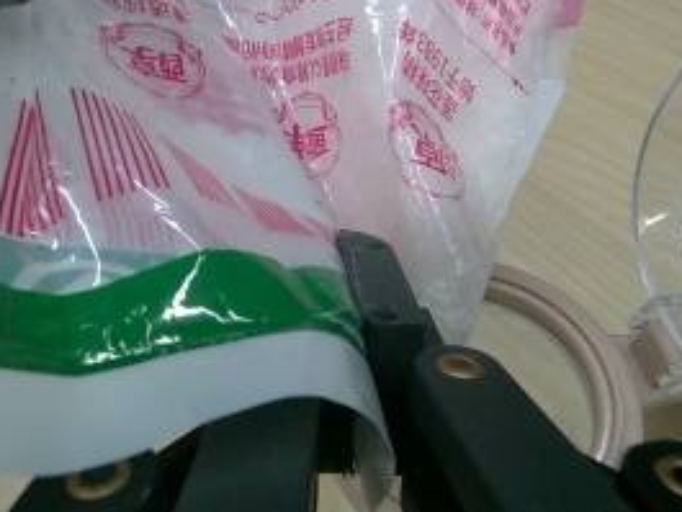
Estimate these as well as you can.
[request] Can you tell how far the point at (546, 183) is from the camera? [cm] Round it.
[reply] 31 cm.
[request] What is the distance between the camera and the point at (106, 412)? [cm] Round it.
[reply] 6 cm.
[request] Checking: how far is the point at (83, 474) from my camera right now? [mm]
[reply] 59 mm.
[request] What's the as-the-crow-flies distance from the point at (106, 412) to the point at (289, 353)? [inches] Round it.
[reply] 1 in.
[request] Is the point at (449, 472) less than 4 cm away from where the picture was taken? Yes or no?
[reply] No.
